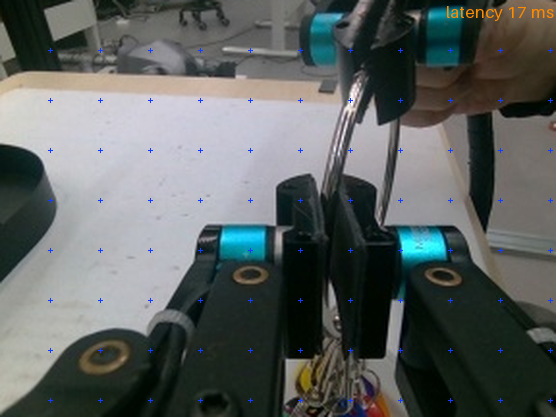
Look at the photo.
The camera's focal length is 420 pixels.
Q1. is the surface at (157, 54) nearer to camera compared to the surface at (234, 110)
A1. No.

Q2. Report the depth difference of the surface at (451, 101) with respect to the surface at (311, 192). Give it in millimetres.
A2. 105 mm.

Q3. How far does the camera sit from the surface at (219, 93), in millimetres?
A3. 521 mm.

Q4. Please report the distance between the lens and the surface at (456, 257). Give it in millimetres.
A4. 84 mm.

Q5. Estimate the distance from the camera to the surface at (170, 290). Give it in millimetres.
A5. 248 mm.

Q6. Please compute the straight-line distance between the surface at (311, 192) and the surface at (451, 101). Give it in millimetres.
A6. 140 mm.

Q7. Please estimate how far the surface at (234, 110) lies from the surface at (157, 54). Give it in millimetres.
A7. 1565 mm.

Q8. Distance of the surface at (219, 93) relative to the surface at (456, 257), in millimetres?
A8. 476 mm.

